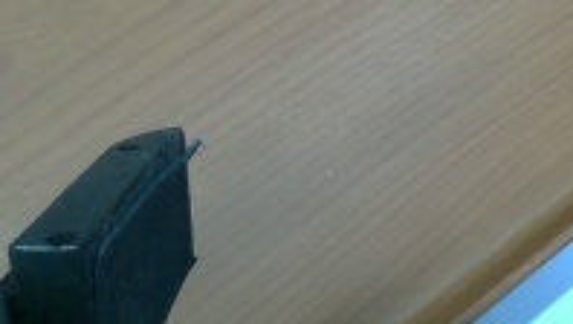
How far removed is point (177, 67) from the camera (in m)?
0.17

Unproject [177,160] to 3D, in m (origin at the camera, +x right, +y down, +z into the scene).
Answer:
(-0.016, 0.000, 0.093)

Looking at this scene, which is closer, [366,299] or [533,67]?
[366,299]

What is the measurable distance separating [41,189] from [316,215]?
2.61 inches

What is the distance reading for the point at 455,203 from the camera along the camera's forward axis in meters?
0.15

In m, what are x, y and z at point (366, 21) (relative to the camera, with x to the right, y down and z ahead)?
(0.022, -0.039, 0.172)

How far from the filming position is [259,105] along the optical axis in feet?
0.53

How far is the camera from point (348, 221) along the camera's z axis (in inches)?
5.87

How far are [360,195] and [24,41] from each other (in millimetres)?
99

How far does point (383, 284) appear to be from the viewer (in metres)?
0.14

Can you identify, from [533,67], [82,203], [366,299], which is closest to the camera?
[82,203]

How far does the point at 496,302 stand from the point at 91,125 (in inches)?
4.16

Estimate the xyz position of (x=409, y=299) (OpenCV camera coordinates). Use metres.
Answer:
(0.028, 0.031, 0.141)

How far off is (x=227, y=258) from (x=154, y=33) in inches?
2.62

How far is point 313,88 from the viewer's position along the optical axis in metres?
0.16

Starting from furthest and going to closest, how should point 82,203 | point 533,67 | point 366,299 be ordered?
1. point 533,67
2. point 366,299
3. point 82,203

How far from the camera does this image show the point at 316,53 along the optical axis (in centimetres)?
16.8

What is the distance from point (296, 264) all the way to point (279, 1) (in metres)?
0.07

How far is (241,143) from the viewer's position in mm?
158

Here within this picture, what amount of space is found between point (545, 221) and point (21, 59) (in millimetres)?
140

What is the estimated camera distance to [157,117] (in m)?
0.16

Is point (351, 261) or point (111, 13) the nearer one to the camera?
point (351, 261)
